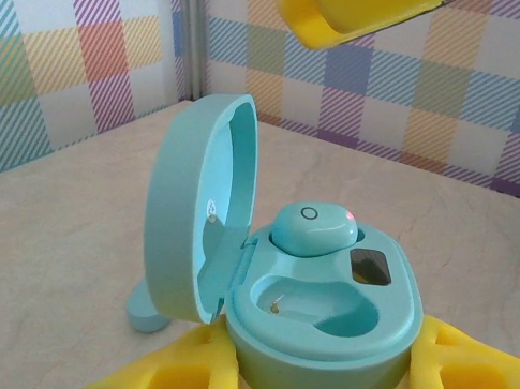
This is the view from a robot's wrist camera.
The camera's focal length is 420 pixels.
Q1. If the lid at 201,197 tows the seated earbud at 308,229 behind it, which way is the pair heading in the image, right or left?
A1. left

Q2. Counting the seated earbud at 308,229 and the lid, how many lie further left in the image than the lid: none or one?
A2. none

